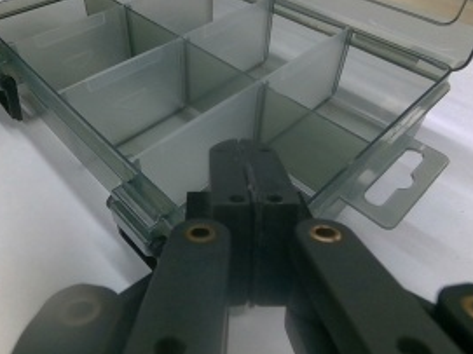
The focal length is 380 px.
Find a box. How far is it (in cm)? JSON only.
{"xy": [288, 44], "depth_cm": 21.0}
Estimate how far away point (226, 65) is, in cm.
15.9
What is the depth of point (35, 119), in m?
0.196
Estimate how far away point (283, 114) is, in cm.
14.7
